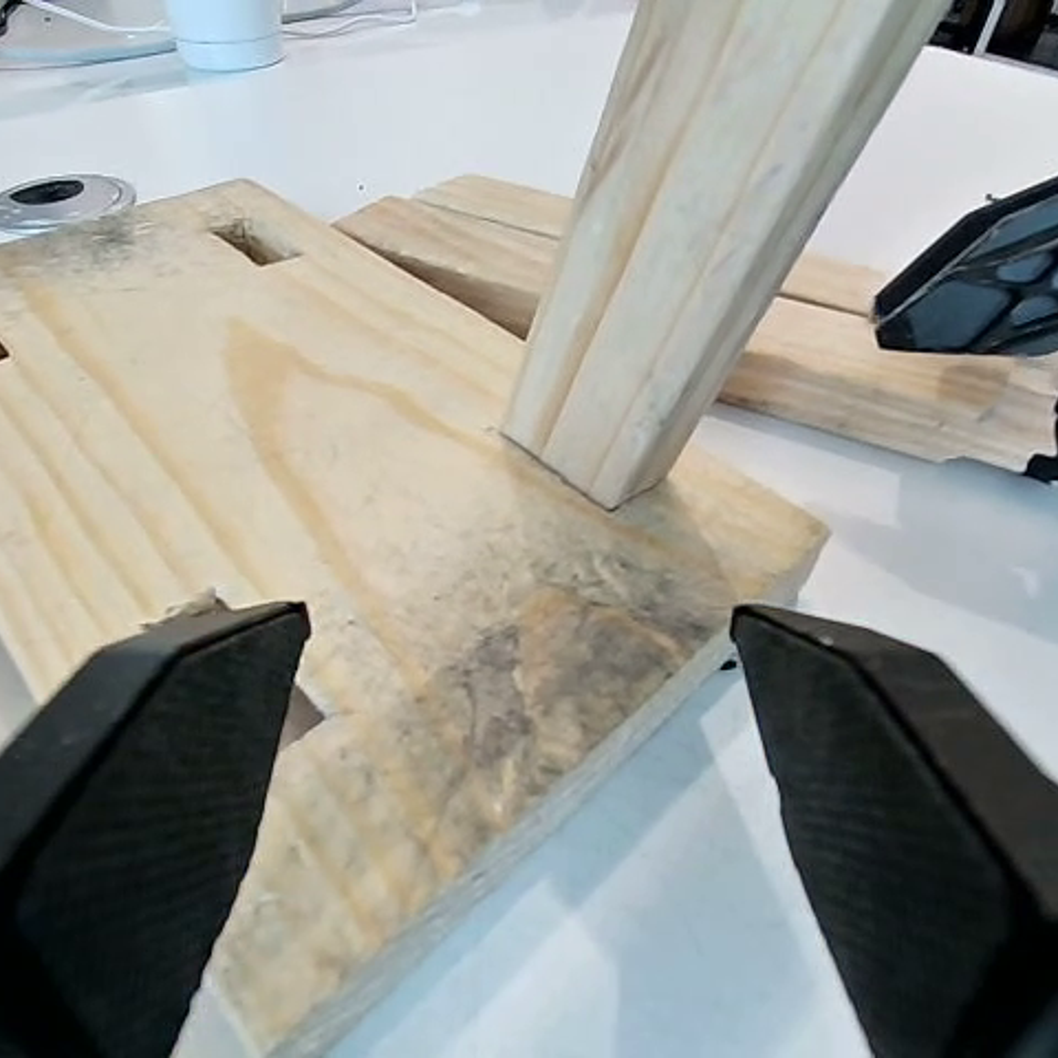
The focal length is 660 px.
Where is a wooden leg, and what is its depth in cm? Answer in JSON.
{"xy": [746, 104], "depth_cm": 9.8}
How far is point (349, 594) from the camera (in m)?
0.122
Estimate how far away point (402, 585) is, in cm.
12.4
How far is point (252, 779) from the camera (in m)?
0.080
